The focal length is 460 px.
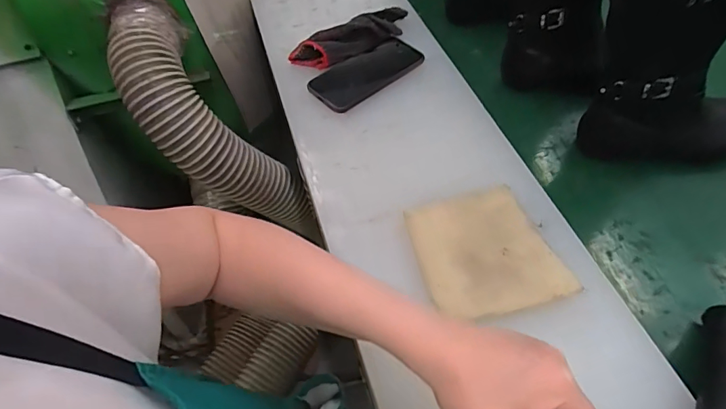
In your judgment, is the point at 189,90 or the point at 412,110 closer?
the point at 412,110

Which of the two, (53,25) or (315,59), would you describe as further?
(53,25)

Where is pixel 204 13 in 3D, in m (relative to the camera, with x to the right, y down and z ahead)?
(-0.295, -0.357, 0.859)

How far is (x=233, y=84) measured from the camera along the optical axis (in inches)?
36.15

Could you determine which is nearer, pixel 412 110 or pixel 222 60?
pixel 412 110

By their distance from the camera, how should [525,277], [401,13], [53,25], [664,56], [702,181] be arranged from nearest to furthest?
[525,277], [664,56], [702,181], [401,13], [53,25]

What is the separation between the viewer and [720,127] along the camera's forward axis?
0.55 metres

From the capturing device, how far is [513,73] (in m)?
0.68

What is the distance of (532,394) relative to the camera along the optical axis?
0.27 metres

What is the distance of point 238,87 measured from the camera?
91.9 centimetres

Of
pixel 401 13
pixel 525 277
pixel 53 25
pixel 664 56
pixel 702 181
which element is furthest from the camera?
pixel 53 25

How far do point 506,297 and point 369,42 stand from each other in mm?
411

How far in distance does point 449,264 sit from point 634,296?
0.667 feet

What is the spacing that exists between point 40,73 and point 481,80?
78.8cm

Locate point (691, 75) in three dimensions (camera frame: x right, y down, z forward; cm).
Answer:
(36.5, -14.3, 51.2)

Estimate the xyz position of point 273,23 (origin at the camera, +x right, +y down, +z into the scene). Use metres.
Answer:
(-0.144, -0.293, 0.744)

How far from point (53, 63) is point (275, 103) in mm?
419

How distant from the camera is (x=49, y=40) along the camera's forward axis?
2.804ft

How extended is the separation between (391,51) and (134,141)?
1.838 feet

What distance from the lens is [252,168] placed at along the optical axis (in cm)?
82.8

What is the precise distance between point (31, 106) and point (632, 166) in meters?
1.01

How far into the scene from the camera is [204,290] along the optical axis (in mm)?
360

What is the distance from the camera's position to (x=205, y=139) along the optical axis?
0.76 metres
